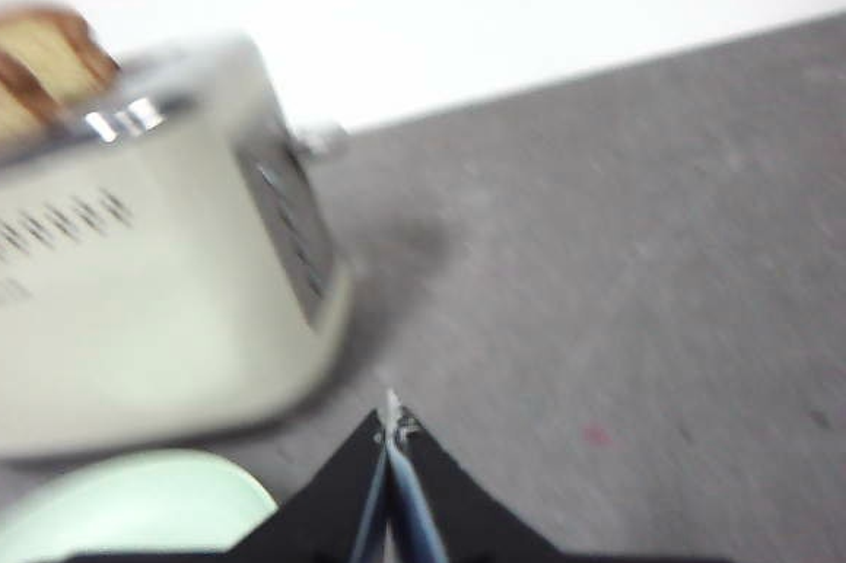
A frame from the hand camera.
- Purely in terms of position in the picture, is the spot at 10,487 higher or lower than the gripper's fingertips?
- lower
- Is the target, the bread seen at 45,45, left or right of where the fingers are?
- left
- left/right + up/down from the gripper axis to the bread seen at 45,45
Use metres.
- left: 0.183 metres, up: 0.071 metres
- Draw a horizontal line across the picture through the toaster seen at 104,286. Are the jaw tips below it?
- yes
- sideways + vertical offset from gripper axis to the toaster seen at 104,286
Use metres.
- left: 0.134 metres, down: 0.034 metres
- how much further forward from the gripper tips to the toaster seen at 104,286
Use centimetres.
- approx. 17.6 centimetres
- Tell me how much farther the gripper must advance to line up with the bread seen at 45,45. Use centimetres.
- approx. 26.3 centimetres
